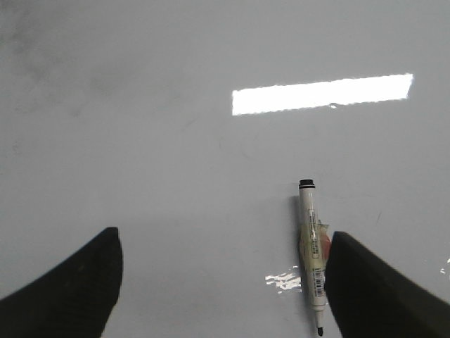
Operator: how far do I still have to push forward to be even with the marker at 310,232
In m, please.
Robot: To be level with the marker at 310,232, the gripper must still advance 0.180 m.
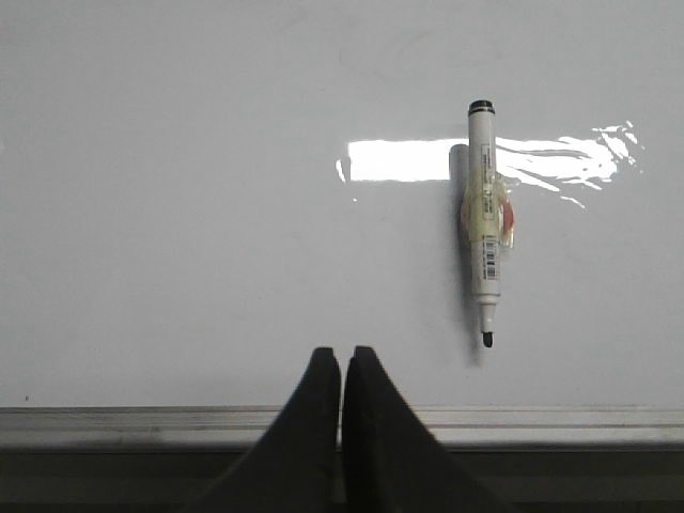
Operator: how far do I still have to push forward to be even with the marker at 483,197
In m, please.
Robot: To be level with the marker at 483,197, the gripper must still advance 0.182 m.
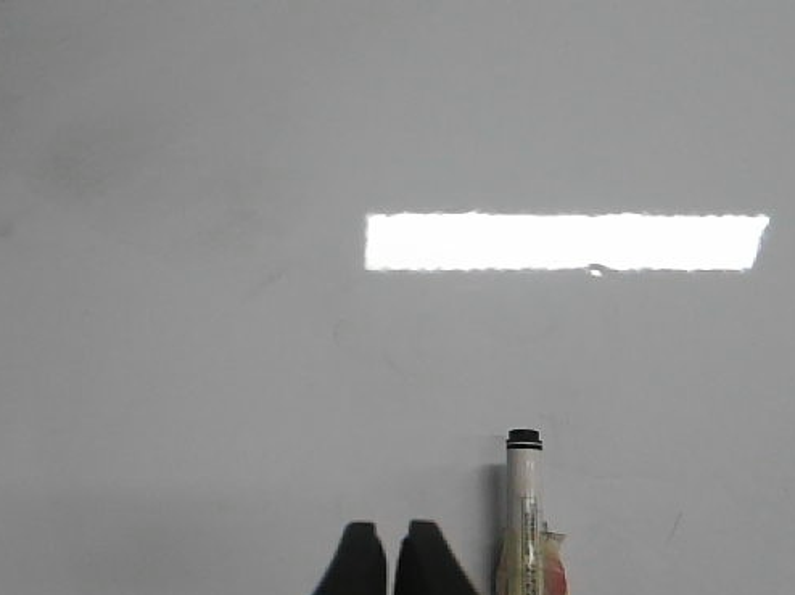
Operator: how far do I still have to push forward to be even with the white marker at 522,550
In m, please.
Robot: To be level with the white marker at 522,550, the gripper must still advance 0.181 m.
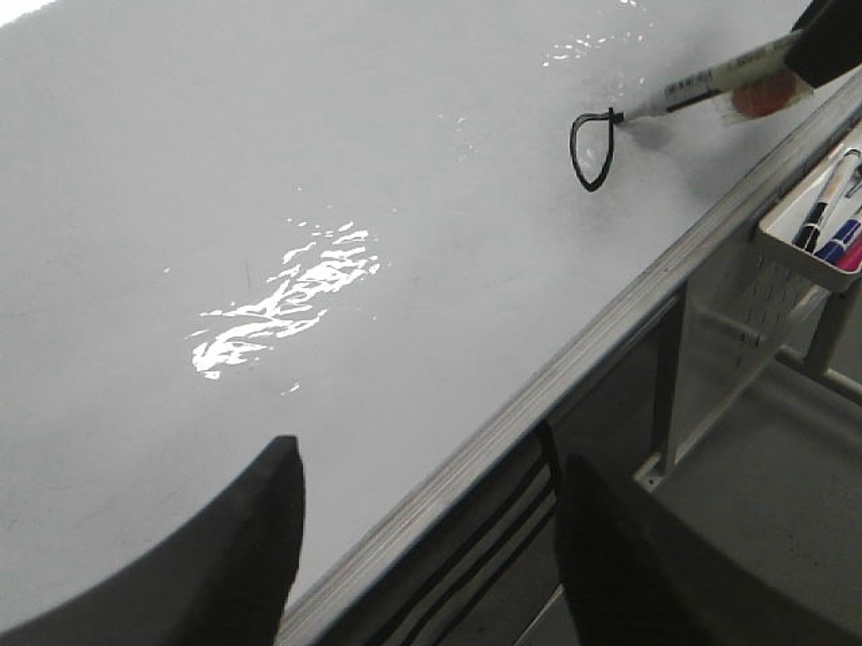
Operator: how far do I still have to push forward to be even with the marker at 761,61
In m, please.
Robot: To be level with the marker at 761,61, the gripper must still advance 0.229 m.
